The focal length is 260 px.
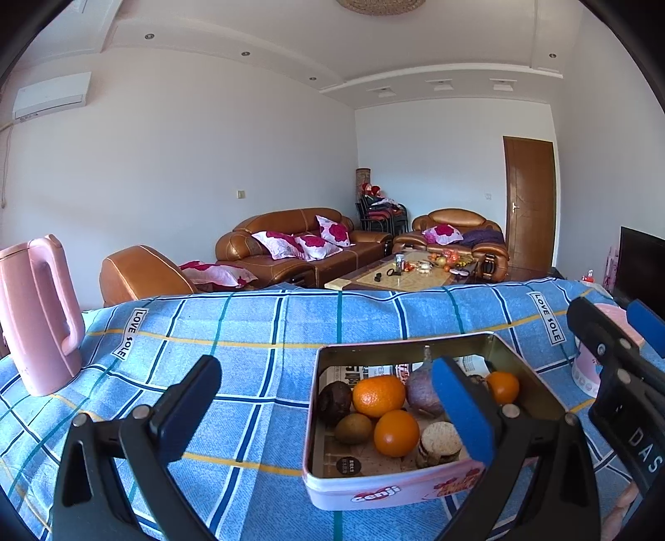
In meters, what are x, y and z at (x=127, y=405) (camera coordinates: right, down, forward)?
(-0.224, 0.137, 0.200)

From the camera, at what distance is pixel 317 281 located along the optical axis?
2.181m

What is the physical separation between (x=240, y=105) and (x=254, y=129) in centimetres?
36.1

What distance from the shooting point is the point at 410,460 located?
15.5cm

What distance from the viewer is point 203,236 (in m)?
2.272

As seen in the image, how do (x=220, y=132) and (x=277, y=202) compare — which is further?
(x=277, y=202)

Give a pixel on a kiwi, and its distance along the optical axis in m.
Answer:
(353, 429), 0.177 m

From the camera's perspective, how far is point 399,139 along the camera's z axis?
12.296 ft

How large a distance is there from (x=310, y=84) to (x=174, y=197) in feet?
8.738

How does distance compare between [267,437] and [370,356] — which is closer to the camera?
[267,437]

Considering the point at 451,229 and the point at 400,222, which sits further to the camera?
the point at 400,222

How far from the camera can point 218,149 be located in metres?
2.209

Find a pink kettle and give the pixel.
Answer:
(38, 316)

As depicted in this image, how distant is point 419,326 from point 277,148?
3150 mm

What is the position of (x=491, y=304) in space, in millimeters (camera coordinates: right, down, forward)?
(231, 28, 298)

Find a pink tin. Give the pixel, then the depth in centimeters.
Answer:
[395,493], 11.1 centimeters

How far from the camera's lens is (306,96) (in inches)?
118.70

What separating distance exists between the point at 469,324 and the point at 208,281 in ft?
4.291

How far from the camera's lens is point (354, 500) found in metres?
0.113

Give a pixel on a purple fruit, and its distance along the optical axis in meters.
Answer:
(422, 393), 0.188 meters

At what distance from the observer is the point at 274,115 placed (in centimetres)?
267.5

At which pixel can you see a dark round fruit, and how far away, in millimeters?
[335, 402], 199 millimeters
